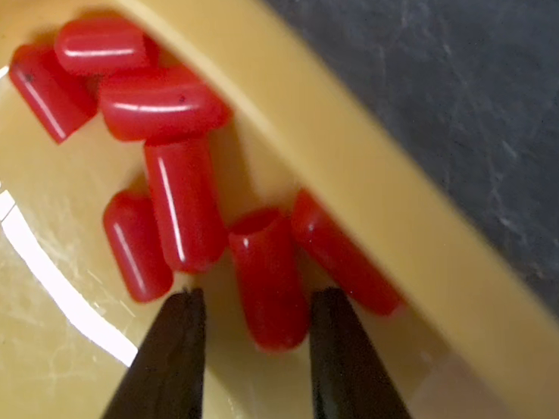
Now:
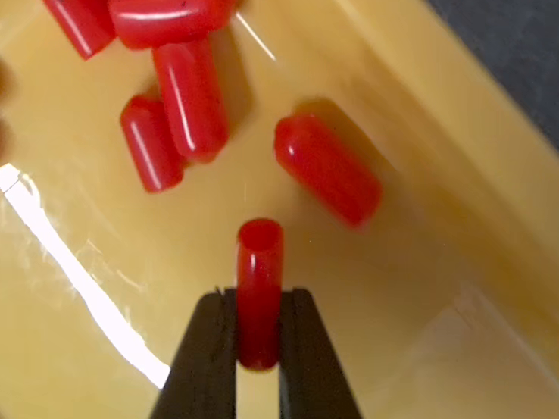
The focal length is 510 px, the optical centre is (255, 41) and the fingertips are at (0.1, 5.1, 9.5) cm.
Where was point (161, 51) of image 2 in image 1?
[154, 148]
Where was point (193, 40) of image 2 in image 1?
[190, 138]
